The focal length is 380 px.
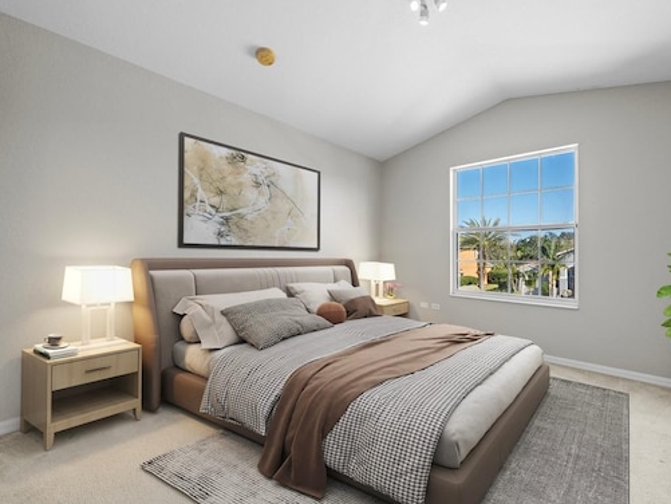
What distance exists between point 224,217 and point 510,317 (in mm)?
3342

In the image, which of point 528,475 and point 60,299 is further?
point 60,299

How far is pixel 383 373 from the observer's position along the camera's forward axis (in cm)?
213

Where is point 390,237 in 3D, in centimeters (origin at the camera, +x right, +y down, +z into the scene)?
(81, -20, 548)

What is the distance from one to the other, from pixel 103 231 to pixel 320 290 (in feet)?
6.12

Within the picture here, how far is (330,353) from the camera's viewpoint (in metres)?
2.53

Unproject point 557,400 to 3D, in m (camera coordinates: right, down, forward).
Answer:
(1.81, 1.21, 2.94)

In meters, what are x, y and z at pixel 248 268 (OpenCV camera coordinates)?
(-0.83, 0.16, 3.76)

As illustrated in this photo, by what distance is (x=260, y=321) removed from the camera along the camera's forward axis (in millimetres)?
2858

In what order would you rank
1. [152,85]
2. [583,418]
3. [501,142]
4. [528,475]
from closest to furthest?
[528,475]
[583,418]
[152,85]
[501,142]

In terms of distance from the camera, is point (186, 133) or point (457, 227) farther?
point (457, 227)

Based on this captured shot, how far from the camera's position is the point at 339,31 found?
301 centimetres

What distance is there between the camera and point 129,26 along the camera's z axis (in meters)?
2.80

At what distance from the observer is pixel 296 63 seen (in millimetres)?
3351

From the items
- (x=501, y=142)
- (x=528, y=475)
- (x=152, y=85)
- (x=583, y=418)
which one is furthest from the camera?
(x=501, y=142)

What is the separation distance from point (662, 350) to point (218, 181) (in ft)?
14.5

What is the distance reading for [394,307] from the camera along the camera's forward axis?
4.77 meters

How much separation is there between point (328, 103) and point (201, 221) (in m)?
1.77

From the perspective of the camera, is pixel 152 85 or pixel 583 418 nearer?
pixel 583 418

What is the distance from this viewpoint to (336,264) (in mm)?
4810

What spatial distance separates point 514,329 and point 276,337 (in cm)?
292

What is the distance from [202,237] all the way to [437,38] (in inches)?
106

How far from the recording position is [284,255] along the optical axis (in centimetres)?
429
